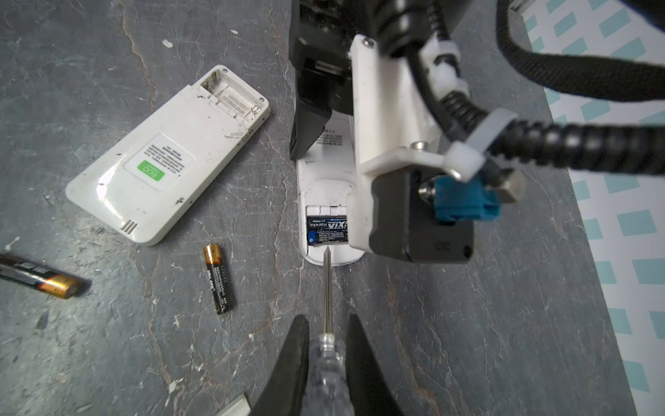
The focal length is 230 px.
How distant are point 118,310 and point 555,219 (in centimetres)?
47.8

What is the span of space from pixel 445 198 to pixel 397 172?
18mm

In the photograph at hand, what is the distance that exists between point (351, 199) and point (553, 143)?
7.2 cm

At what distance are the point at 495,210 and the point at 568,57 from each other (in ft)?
0.19

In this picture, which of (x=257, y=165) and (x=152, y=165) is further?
(x=257, y=165)

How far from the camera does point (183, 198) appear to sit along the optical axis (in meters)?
0.15

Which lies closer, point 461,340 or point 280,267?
point 280,267

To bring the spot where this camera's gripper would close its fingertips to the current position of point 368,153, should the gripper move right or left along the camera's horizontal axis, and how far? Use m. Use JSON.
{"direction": "right", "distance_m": 0.019}

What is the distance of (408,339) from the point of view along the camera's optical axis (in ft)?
0.65

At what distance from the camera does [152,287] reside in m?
0.15

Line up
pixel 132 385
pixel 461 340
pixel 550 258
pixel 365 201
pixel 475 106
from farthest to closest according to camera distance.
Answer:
pixel 550 258, pixel 461 340, pixel 132 385, pixel 365 201, pixel 475 106

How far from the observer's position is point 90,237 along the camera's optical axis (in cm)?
14.6

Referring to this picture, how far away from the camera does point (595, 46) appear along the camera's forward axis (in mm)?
395

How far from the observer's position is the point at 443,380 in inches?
7.87

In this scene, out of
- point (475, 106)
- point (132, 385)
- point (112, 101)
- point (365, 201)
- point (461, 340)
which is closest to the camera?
point (475, 106)

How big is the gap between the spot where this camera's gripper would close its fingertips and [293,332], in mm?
22

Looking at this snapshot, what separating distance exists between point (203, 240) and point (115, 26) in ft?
0.58

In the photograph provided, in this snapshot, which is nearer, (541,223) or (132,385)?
(132,385)

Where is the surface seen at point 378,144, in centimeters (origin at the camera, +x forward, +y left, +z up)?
(10.0, -2.2, 2.2)

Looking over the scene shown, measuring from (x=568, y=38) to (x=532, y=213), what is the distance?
0.37m

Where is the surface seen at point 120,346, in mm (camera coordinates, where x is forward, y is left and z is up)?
(136, 121, -81)

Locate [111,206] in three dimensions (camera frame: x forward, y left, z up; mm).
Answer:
(139, 129, -4)

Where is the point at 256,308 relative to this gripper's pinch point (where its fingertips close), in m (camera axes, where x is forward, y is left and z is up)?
(0.072, 0.049, -0.023)

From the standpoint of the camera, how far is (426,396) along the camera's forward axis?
0.19 meters

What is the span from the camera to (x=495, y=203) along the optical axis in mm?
66

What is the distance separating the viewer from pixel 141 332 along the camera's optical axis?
14.1 cm

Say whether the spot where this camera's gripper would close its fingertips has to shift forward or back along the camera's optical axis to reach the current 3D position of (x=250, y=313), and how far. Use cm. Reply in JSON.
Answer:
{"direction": "forward", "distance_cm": 6.9}
